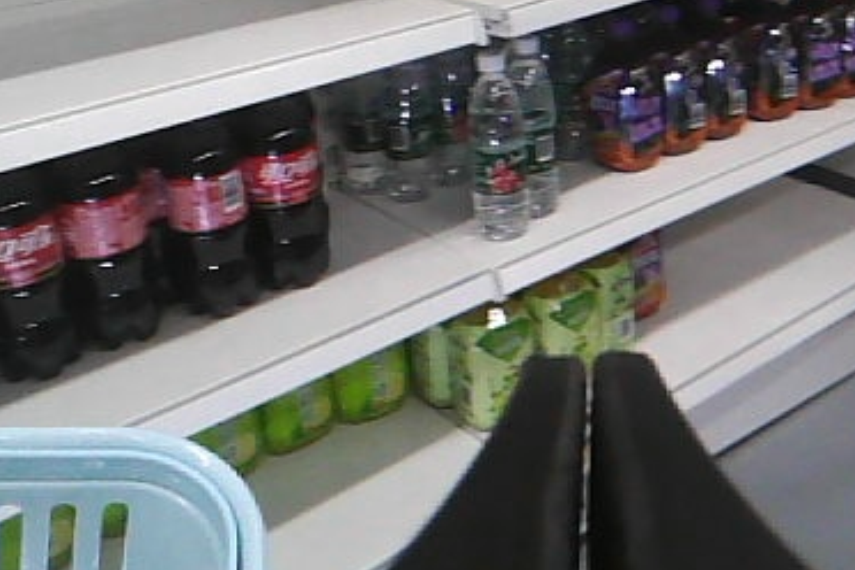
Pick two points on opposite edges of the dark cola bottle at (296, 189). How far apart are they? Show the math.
Actual span ≈ 7.6 cm
Opposite edges: (249, 196), (322, 186)
Span in pixels = √((322 - 249)² + (196 - 186)²) = 74 px
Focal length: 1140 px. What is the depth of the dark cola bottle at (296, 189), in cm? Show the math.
Distance = focal length × actual span / span in pixels = 1140 × 7.6 / 74 = 117.1 cm
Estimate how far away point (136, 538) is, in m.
0.38
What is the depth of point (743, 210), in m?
1.95
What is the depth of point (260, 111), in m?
1.17
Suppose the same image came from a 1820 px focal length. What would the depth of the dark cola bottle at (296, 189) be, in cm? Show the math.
Distance = focal length × actual span / span in pixels = 1820 × 7.6 / 74 = 186.9 cm
